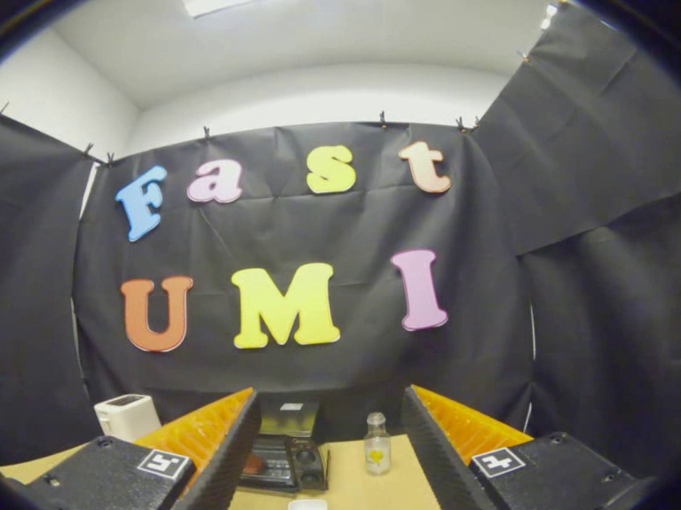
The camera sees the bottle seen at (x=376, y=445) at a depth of 47.9 centimeters.
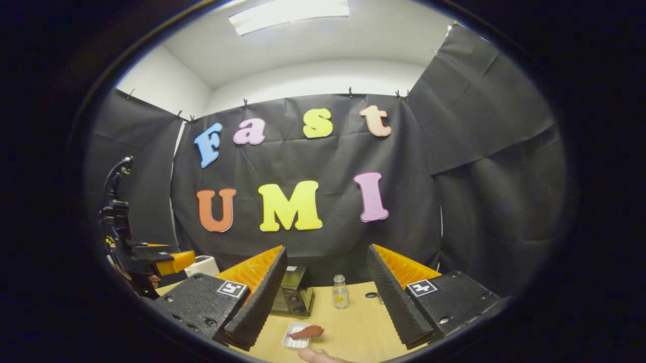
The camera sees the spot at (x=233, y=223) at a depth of 84.0 centimeters.
